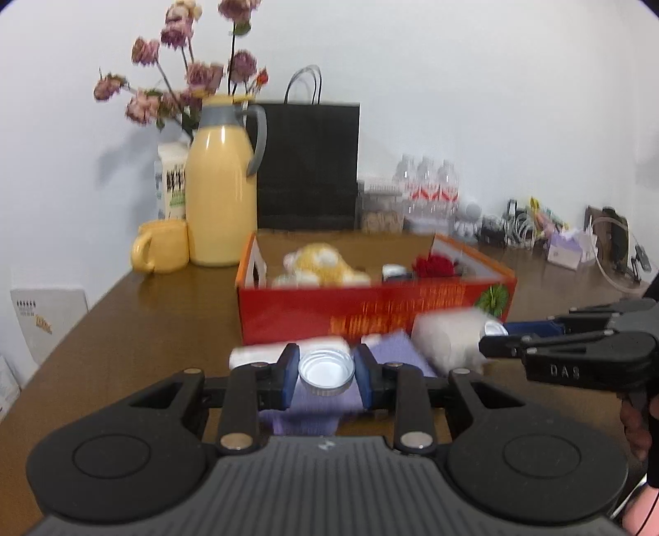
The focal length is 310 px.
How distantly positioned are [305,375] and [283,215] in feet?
1.87

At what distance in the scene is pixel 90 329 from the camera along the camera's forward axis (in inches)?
11.77

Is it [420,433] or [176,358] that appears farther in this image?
[176,358]

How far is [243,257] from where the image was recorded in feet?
1.14

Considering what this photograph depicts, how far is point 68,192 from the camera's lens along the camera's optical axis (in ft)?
2.10

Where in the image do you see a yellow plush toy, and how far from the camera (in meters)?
[321,266], 0.338 meters

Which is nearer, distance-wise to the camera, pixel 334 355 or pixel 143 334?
pixel 334 355

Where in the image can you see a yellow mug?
(161, 245)

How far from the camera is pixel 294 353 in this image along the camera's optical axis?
0.433 feet

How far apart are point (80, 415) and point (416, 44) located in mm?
1016

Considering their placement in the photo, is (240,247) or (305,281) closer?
(305,281)

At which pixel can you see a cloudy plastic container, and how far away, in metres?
(447, 340), 0.262 metres

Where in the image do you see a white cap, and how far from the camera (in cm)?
(326,371), 14.1 cm

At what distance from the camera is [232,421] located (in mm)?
67

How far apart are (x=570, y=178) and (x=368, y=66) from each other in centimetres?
88.0

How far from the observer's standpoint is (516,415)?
0.06 metres

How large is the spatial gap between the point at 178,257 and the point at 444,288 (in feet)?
1.44

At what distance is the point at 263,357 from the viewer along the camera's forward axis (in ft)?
0.89

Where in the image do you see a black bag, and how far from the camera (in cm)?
[309,165], 64.6 cm

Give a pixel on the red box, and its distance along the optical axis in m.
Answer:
[371,318], 0.306 m

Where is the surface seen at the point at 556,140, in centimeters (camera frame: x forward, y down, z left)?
(81.5, -49.7, -84.1)

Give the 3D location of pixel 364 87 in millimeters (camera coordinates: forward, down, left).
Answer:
(692, -492, -97)

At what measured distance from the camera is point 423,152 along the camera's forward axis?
777 millimetres
